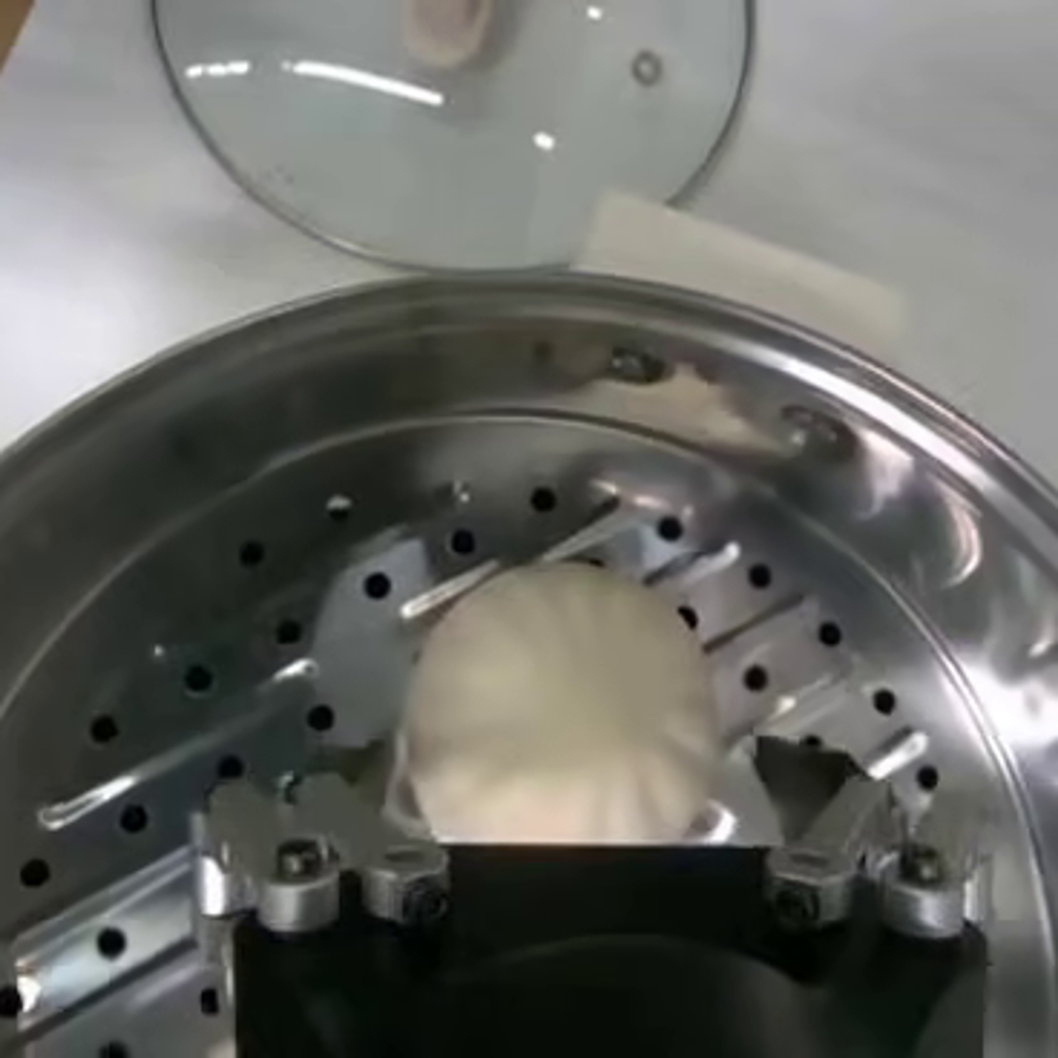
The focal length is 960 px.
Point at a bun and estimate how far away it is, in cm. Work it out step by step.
Pixel: (553, 714)
Endpoints: (406, 702), (717, 702)
Apparent size = 717 − 406 = 311 px
Real size ≈ 7.9 cm
Distance from the camera = focal length × real size ÷ apparent size = 960 × 7.9 ÷ 311 = 24.4 cm
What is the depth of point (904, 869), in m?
0.154
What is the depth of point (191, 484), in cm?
22.2
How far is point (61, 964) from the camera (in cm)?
21.9
